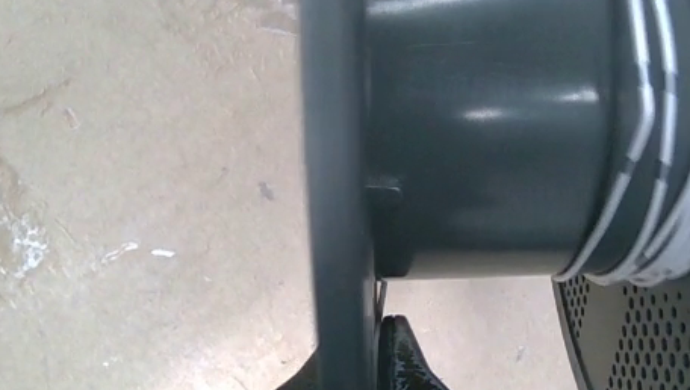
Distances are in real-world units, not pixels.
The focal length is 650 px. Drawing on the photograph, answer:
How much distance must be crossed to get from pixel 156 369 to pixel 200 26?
156mm

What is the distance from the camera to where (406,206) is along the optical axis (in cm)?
10.0

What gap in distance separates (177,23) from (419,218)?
9.42 inches

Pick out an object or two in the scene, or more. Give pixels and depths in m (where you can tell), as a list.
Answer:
- tabletop (31, 153): 0.304 m
- pale cable (681, 62)
- dark spool (469, 77): 0.095 m

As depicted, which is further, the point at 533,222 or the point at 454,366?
the point at 454,366

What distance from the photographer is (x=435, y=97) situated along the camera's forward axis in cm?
9.5

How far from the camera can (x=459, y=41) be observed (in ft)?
0.311

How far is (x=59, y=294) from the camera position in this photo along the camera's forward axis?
0.298 m

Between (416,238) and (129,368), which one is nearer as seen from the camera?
(416,238)

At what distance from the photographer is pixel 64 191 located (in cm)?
30.2

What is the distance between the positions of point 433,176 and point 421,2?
1.00 inches

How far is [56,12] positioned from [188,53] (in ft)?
0.203

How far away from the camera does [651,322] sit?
12.7 centimetres

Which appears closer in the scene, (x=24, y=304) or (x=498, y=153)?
(x=498, y=153)

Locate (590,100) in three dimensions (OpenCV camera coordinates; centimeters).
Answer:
(3.7, -1.4, 9.6)

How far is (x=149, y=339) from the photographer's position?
29.5 centimetres

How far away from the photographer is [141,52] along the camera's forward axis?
30.8 centimetres

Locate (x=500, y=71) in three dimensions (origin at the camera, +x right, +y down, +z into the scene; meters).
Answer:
(0.023, -0.018, 0.095)
